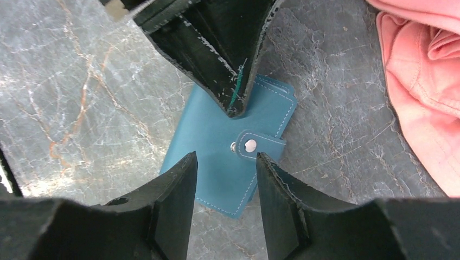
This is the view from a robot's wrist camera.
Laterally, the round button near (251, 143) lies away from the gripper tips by 1.8 cm right.
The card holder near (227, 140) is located 2.6 cm from the end effector's fingertips.
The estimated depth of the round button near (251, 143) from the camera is 17.2 cm.
